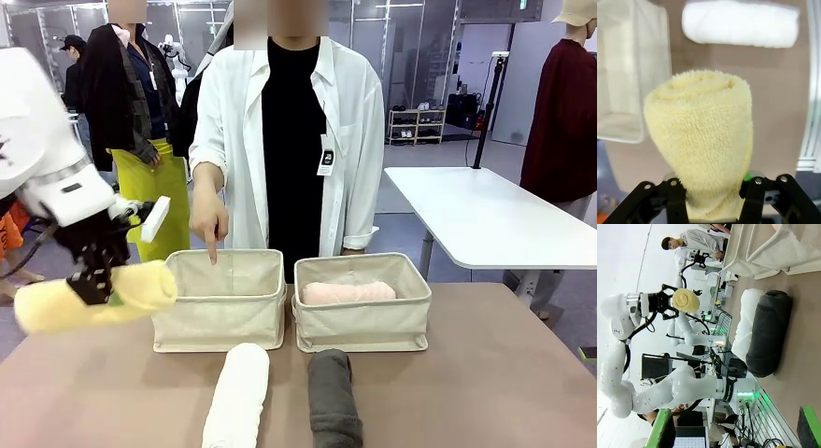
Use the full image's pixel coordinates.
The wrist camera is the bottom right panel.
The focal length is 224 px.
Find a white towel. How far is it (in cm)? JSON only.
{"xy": [745, 321], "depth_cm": 66.3}
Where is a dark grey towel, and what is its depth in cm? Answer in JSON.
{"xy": [768, 331], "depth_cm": 50.5}
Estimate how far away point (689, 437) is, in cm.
130.4
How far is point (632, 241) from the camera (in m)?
3.595
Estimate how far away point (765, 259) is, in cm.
43.6
